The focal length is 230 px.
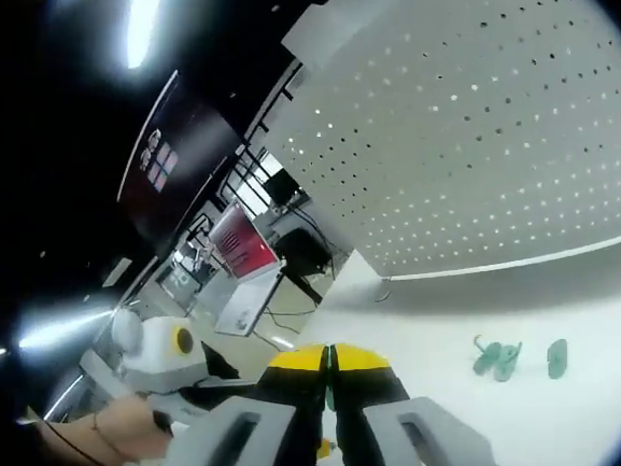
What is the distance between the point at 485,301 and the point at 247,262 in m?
0.72

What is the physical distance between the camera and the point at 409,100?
19.6 cm

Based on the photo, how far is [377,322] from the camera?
38.8cm

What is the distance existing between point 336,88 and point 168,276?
20.458 feet

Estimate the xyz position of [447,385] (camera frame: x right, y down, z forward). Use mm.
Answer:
(166, 191, 197)

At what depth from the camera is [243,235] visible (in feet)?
2.35

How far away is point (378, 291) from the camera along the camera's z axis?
0.46m

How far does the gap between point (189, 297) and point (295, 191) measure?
4.09 m

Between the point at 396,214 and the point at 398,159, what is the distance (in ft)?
0.30

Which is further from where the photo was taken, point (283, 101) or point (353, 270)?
point (283, 101)

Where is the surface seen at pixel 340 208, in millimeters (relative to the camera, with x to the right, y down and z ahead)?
(51, -42, 386)

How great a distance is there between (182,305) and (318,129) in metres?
6.27

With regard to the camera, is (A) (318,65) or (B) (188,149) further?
(A) (318,65)

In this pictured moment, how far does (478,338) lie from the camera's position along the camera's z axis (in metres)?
0.21

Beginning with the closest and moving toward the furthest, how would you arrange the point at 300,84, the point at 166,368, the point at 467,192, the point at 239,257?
the point at 166,368 → the point at 467,192 → the point at 239,257 → the point at 300,84

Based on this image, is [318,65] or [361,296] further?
[318,65]

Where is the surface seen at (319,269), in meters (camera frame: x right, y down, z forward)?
(0.102, 0.439, 2.711)

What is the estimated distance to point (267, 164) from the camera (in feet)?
17.45

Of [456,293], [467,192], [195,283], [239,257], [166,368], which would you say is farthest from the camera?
[195,283]

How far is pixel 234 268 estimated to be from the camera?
2.900ft

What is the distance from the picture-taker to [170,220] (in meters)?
0.67

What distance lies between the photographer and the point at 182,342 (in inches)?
6.06

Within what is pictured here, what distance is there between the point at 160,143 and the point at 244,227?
0.39 metres
